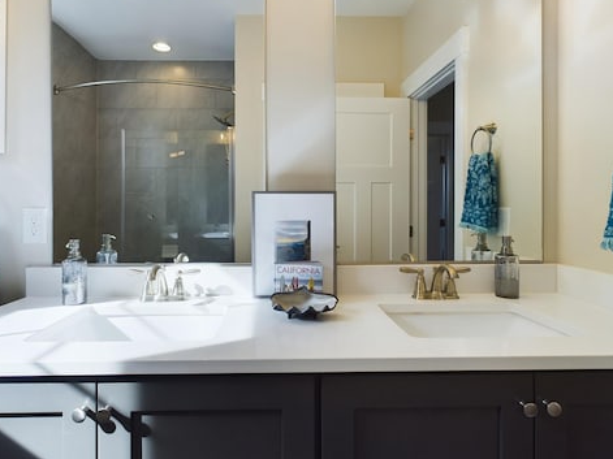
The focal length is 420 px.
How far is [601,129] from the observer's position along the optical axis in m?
1.39

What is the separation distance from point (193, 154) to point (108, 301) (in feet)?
1.91

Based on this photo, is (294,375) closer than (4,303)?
Yes

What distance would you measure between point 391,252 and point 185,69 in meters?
0.99

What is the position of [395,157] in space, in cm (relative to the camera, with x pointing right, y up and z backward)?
(31, 26, -153)

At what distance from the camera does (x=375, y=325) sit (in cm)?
116

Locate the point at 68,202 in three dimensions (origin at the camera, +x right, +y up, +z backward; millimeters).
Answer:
(-853, 98, -1463)

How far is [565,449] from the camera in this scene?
96cm

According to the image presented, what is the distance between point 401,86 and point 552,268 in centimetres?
86

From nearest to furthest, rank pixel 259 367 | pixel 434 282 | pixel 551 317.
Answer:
pixel 259 367
pixel 551 317
pixel 434 282

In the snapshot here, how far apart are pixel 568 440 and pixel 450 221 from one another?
2.55 feet

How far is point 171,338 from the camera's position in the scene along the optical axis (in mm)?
1213

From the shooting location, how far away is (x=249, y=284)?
1.52 meters

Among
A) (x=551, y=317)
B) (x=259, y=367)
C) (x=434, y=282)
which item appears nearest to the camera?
(x=259, y=367)

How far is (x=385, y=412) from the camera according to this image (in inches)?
36.9

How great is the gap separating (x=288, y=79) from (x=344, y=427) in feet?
3.67

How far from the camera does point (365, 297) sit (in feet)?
4.97

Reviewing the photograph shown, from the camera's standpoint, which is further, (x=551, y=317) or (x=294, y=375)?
(x=551, y=317)

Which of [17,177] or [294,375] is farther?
[17,177]

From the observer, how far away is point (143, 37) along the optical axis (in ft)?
4.80

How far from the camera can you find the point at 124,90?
1.45m

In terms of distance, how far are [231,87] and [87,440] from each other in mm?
1139

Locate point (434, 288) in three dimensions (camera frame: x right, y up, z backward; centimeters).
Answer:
(44, -20, -149)
